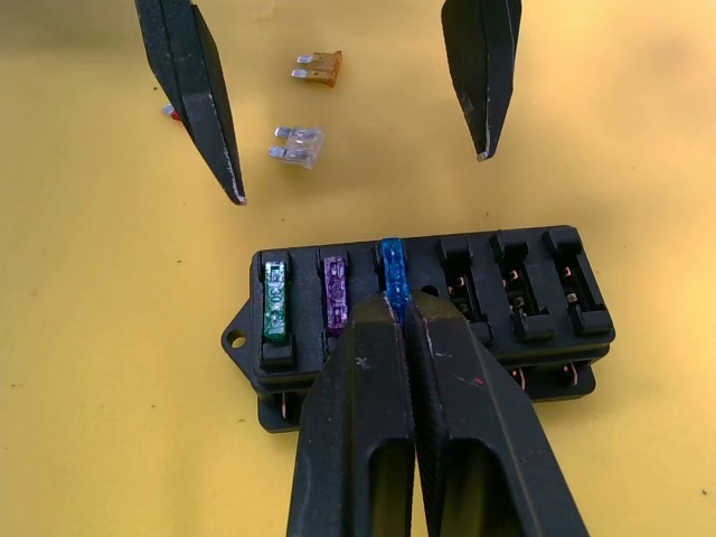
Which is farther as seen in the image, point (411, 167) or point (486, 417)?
point (411, 167)

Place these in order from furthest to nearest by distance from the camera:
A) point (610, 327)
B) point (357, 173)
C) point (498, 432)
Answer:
point (357, 173) > point (610, 327) > point (498, 432)

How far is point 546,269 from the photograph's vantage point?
120 mm

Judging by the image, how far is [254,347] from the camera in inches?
4.26

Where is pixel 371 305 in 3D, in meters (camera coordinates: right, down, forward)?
(0.004, 0.010, 0.093)

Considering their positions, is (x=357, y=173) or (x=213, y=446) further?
(x=357, y=173)

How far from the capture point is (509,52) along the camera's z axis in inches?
4.74

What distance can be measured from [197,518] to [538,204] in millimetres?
148

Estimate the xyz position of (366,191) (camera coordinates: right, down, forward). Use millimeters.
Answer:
(4, -25, 162)

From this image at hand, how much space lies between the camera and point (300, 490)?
55 millimetres

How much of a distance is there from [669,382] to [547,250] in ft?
0.189

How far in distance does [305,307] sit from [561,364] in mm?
70

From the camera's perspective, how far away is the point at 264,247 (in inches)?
5.83

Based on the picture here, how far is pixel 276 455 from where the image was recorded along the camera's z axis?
0.119 m

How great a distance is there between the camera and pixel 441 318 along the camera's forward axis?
7.9 centimetres

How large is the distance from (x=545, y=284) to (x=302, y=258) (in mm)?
66

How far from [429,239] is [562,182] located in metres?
0.077

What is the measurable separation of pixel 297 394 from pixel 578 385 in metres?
0.077

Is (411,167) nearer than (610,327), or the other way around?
(610,327)

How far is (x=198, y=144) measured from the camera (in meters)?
0.115

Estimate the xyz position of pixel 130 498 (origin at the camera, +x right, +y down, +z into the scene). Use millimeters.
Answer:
(-58, 62, 112)

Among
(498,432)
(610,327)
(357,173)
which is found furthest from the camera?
(357,173)

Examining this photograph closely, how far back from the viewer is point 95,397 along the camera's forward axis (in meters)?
0.123
